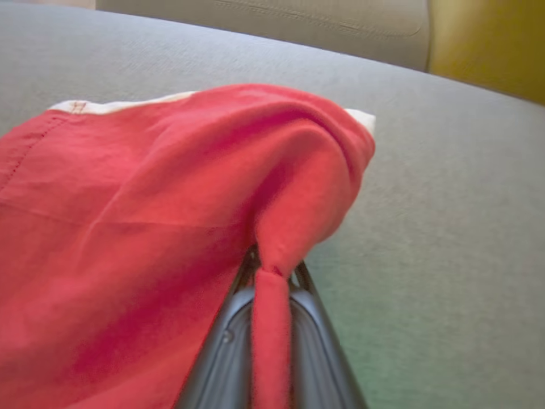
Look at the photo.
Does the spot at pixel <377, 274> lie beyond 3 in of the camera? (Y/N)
Y
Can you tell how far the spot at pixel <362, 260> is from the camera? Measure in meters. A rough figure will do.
Looks like 0.18 m.
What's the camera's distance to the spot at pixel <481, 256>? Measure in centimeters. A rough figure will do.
It's 19 cm away.
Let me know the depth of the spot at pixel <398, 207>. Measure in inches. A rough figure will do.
8 in, roughly.
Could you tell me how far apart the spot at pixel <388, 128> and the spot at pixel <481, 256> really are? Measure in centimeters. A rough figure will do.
Approximately 13 cm.
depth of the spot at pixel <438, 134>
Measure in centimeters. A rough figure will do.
It's roughly 26 cm from the lens.
